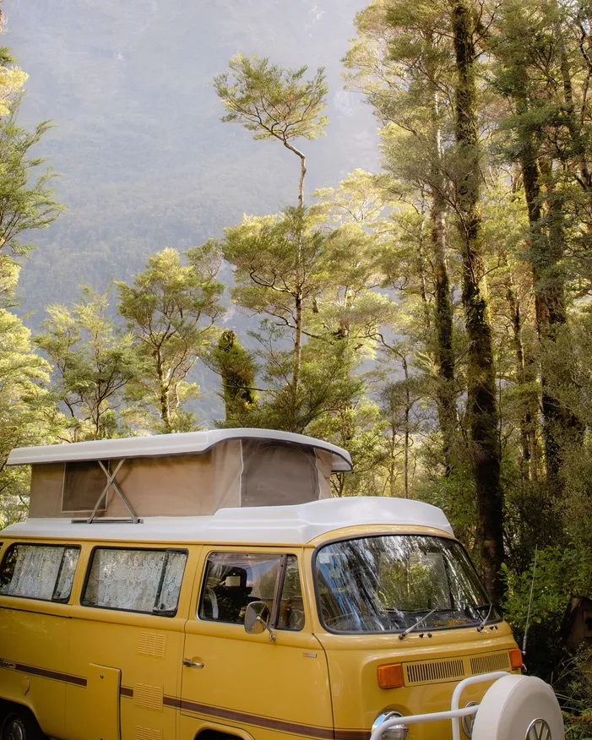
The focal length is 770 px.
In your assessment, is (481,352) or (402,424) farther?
(402,424)

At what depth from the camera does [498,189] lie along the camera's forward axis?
66.7 feet

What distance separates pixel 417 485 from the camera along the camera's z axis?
19708 mm

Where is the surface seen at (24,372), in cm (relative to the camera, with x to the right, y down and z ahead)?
(-669, 5, 1865)

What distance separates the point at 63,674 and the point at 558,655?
5244 mm

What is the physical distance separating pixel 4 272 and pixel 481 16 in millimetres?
11474

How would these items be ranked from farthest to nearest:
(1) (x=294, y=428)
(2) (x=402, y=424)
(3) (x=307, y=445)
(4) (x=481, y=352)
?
(2) (x=402, y=424) → (1) (x=294, y=428) → (4) (x=481, y=352) → (3) (x=307, y=445)

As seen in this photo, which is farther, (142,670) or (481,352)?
(481,352)

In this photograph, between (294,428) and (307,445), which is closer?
(307,445)

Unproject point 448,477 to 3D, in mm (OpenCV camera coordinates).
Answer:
(2607, 1841, 13813)

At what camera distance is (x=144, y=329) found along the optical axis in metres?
27.4

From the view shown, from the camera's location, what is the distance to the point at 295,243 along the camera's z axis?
69.7 feet

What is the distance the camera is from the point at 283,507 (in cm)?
492

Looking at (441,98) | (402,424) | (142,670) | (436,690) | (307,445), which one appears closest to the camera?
(436,690)

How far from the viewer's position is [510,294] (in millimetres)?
18436

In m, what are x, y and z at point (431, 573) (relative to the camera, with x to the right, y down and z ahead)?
(0.83, 1.26, 5.02)

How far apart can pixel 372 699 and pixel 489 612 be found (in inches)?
49.8

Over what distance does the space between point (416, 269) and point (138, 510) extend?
640 inches

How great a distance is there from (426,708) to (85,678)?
2.74 metres

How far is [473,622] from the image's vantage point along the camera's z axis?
4.93 metres

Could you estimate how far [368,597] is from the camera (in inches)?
181

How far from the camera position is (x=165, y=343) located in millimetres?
27243

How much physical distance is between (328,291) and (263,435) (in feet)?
68.5
